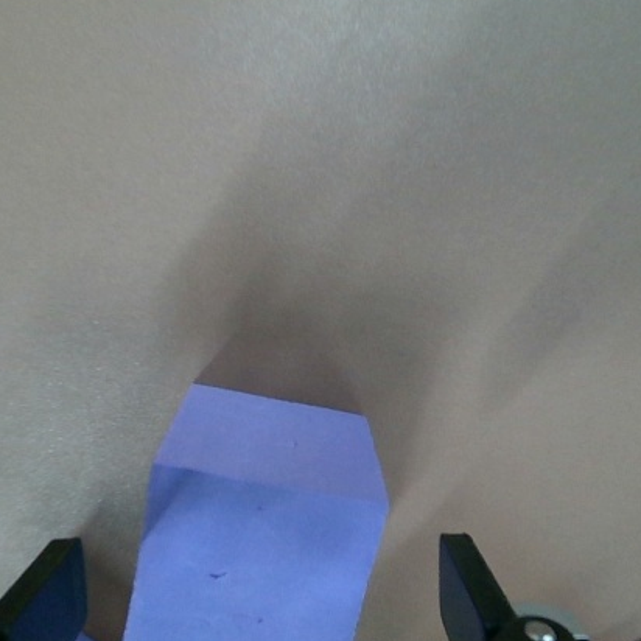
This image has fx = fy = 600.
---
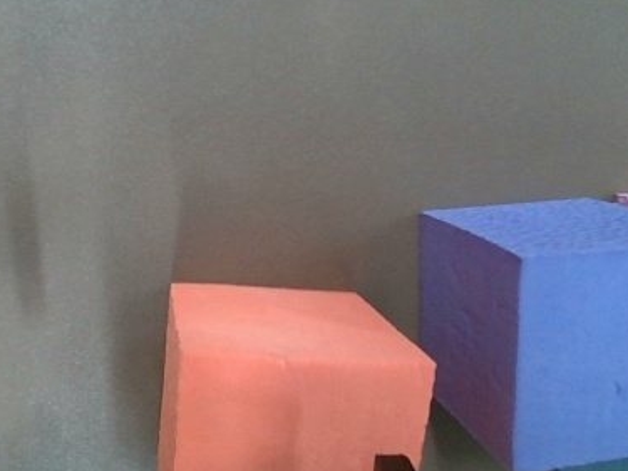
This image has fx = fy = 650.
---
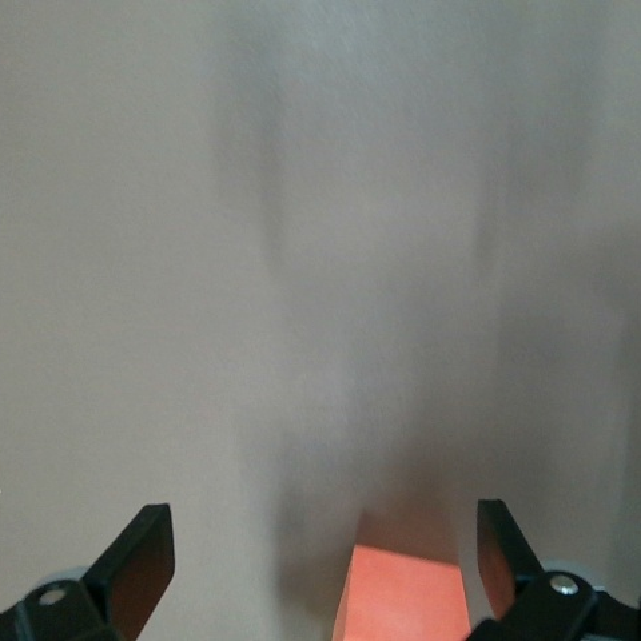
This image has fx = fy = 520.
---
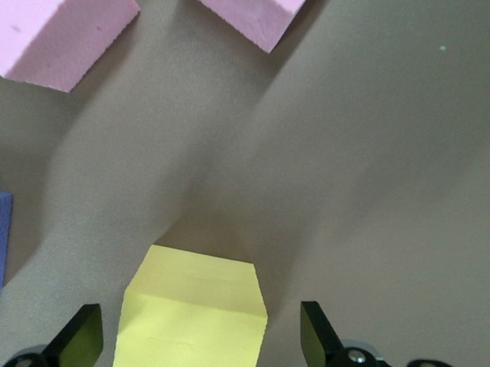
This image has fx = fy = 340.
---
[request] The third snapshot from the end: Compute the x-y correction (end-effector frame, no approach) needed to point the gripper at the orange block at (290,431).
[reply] Right by 25 millimetres, up by 15 millimetres
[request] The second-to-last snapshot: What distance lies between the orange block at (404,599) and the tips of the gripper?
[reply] 122 millimetres
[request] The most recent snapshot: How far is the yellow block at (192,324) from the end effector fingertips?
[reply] 27 millimetres
